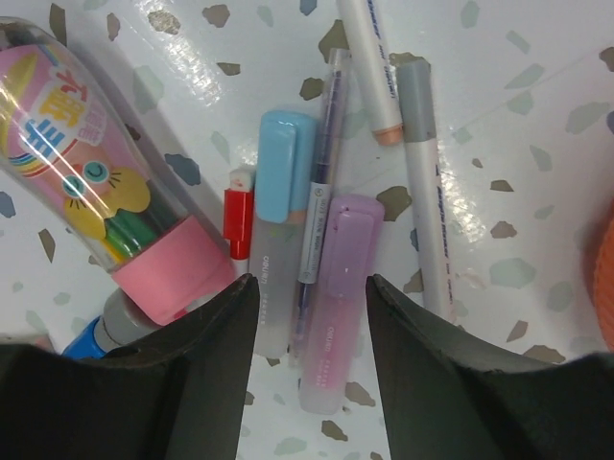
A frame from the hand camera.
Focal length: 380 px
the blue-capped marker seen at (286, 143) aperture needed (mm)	22
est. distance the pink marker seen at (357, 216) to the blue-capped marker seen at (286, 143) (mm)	43
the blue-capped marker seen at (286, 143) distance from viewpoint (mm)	151
